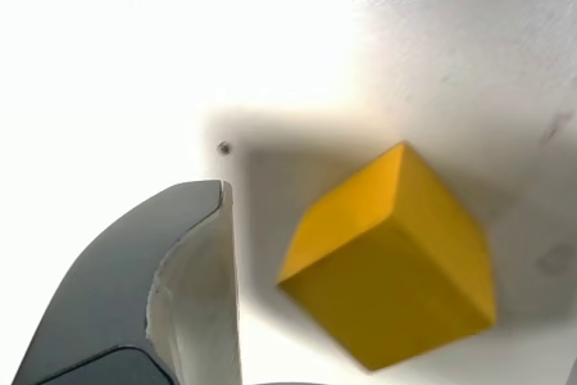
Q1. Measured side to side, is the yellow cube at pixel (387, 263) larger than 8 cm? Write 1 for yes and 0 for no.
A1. 0

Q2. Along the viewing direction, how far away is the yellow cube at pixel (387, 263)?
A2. 12.4 cm

